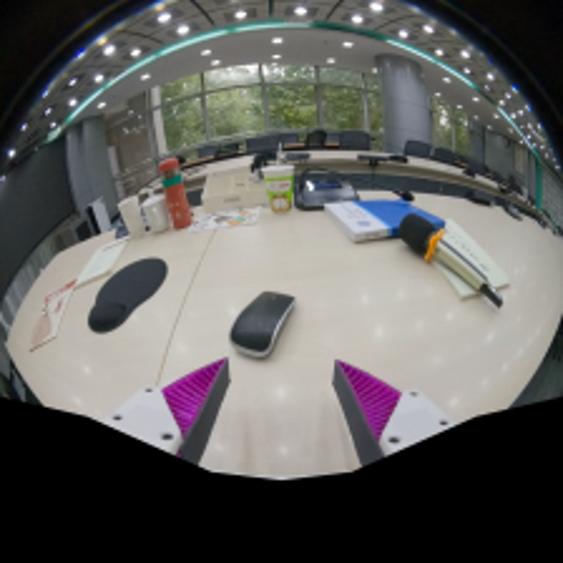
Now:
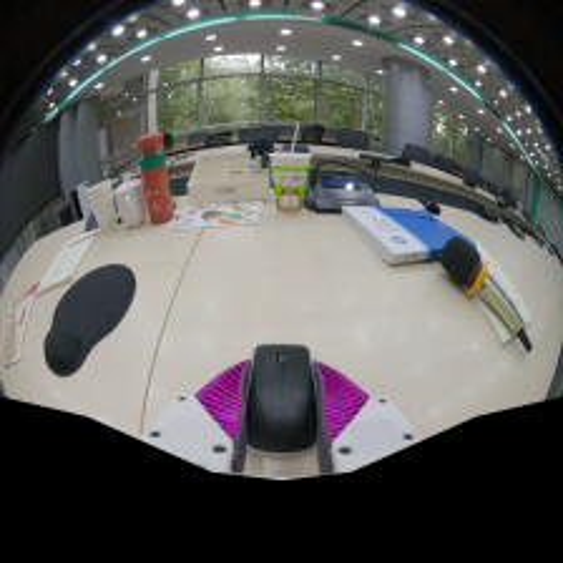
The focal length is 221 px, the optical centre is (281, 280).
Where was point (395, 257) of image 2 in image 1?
[357, 236]
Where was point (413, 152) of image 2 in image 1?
[414, 147]
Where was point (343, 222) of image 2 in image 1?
[324, 216]
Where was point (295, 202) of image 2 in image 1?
[284, 204]
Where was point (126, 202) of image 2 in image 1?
[154, 213]
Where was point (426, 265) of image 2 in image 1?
[388, 241]
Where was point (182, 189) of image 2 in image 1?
[197, 201]
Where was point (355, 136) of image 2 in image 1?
[357, 138]
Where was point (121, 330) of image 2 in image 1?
[157, 296]
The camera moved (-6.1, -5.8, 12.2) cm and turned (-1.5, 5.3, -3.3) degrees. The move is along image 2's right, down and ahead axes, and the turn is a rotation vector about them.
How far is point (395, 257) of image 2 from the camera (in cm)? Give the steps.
Same point in image 1: (357, 236)
Lens distortion: too large to triangulate
Depth: about 32.2 cm
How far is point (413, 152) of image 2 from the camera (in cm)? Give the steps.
Same point in image 1: (414, 147)
Lens distortion: too large to triangulate
Depth: about 249.8 cm
